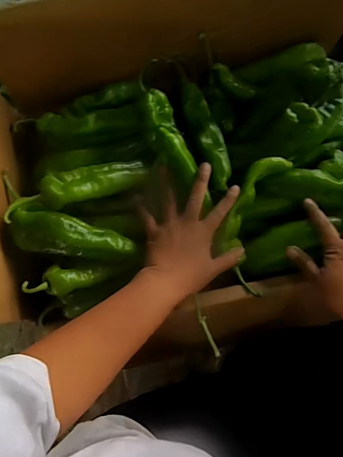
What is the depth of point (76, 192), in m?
0.386
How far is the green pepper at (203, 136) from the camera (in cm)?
45.2
